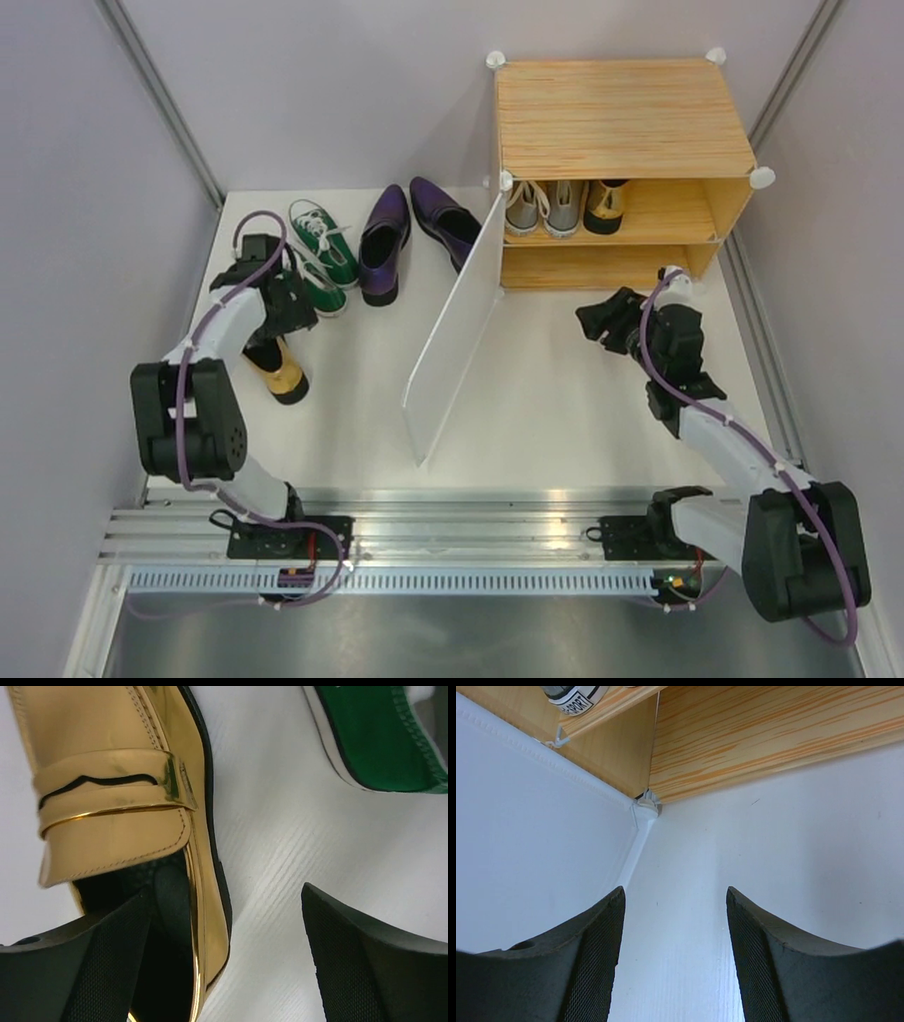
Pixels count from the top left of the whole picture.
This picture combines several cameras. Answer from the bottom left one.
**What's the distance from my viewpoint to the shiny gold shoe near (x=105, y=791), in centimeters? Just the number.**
12.5

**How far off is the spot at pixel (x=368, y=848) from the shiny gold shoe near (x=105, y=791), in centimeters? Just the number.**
18.9

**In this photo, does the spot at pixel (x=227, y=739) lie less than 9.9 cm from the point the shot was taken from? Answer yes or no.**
no

